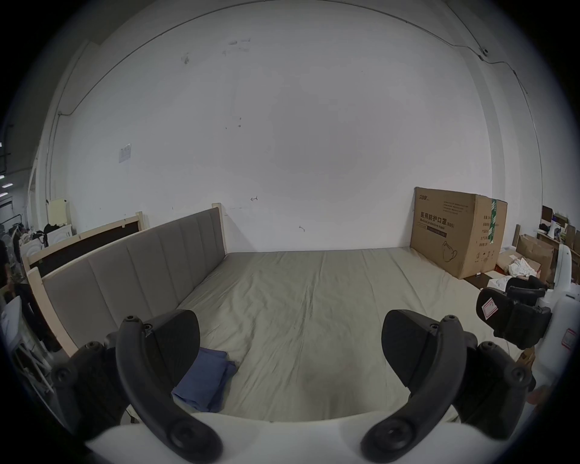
Operator: Now find how far the surface at <225, 106> is from the surface at <283, 154>. I need it in centimetres.
Robot: 60.3 centimetres.
Operator: In terms of distance to the camera, which is greater: the surface at <404, 135> or the surface at <227, 313>?
Robot: The surface at <404, 135>.
Operator: Need depth of the surface at <375, 95> from the camera. I need it in centimetres.
Robot: 92.5 centimetres.
Operator: Could you estimate how far the surface at <249, 192> is from the camera in centimetres?
Robot: 116.8 centimetres.
Operator: What's the distance from my viewpoint to the surface at <225, 106> in centimetres?
Robot: 100.0 centimetres.
Operator: Does the gap between the lens and the surface at <283, 154> exceed 50 centimetres? (yes/no)
Robot: Yes.
Operator: Along the viewing direction, how far away is the surface at <238, 127> in centimetres?
Robot: 104.5 centimetres.
